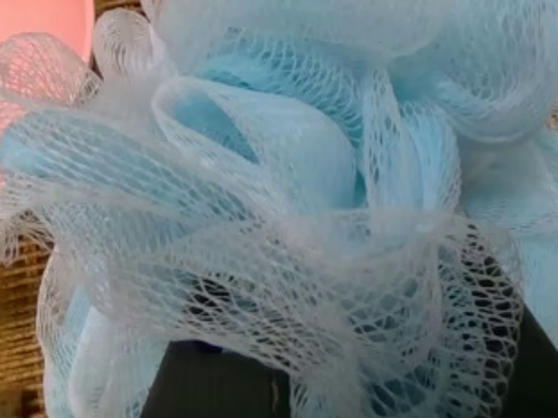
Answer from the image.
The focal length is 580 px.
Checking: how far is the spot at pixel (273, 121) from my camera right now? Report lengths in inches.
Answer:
3.2
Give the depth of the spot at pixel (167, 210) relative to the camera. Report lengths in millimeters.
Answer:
80
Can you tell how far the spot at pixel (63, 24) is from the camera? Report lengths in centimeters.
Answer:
23.0
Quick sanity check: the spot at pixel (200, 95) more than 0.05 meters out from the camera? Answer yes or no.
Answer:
yes
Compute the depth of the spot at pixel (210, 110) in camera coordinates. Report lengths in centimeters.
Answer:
8.3
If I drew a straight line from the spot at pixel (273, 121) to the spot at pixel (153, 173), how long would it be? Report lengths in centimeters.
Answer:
1.8
